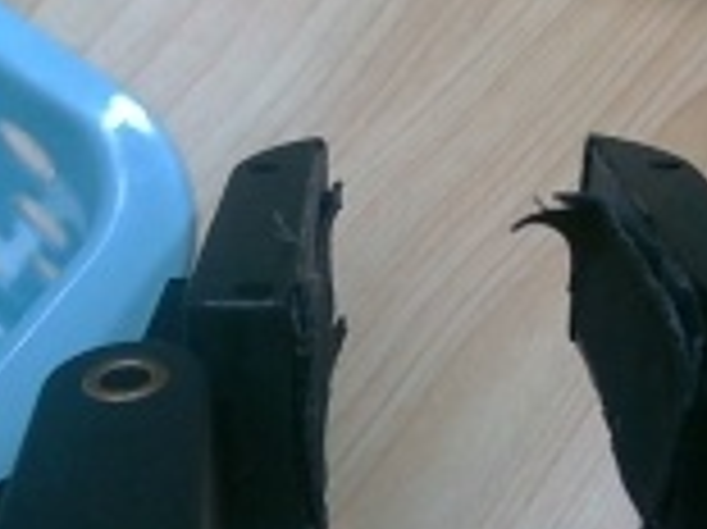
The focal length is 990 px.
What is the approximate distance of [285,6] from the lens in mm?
209

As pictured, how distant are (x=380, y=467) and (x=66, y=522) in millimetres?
112

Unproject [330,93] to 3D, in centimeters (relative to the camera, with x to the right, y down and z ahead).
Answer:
(-0.4, -3.5, 20.1)

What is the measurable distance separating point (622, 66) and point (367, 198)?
68 mm

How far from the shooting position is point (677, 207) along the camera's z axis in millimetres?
93

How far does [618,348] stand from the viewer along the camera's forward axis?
97 millimetres

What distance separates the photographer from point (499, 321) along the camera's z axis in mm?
185

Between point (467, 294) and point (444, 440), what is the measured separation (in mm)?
29

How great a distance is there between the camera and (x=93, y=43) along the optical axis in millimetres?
199

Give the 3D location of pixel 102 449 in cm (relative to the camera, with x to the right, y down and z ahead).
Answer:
(-1.7, 1.3, 6.9)

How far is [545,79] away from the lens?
0.210 m

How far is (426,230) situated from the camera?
0.191m

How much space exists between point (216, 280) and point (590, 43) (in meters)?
0.156

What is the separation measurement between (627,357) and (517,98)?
120mm

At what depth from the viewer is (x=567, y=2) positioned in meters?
0.220

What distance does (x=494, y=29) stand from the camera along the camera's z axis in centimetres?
21.4

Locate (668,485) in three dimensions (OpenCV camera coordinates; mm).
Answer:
(27, 19, 84)
